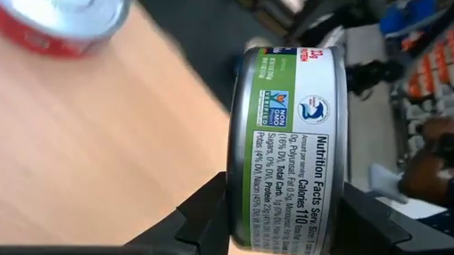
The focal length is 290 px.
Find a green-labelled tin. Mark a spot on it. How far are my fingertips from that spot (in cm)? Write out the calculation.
Where the fingertips would meet: pixel (273, 191), depth ≈ 11.0 cm
Green-labelled tin: pixel (292, 151), depth ≈ 8.1 cm
Forward = object depth − fingertip depth = 8.1 − 11.0 = -2.9 cm
Right of the fingertips ≈ 0.2 cm
Down from the fingertips ≈ -1.6 cm
Total distance = √(forward² + right² + down²) = √((-2.9)² + 0.2² + (-1.6)²) = 3.3 cm
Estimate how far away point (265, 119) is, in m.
0.083
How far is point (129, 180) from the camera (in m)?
0.212
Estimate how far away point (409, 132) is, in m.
3.557
